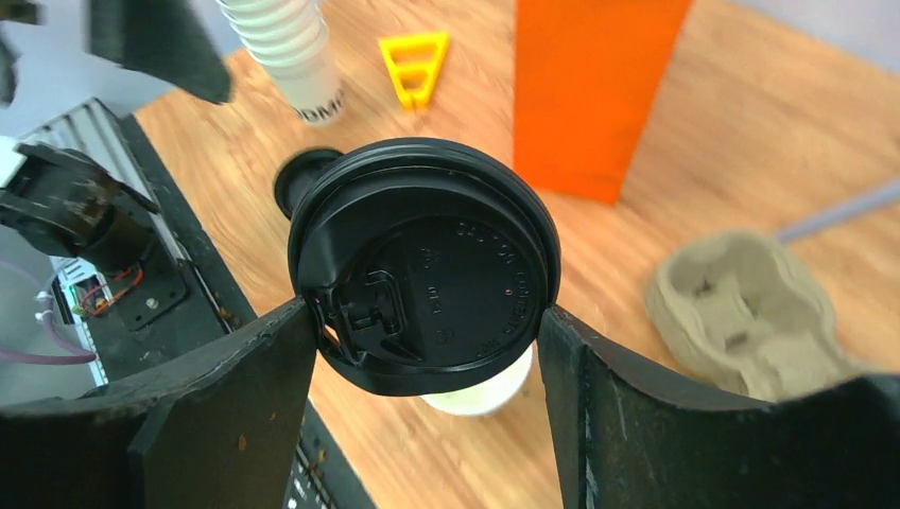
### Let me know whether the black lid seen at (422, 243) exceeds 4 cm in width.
Yep

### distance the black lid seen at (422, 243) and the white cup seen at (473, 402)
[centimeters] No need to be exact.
20

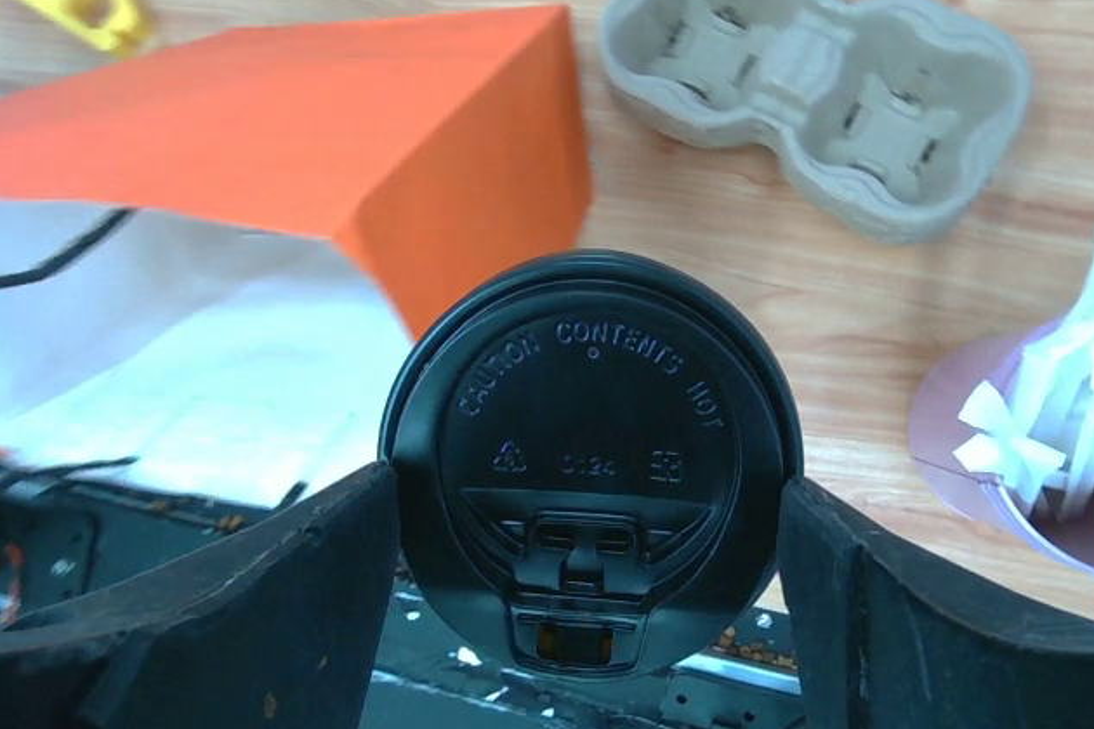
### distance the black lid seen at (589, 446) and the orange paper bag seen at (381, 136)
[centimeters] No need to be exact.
17

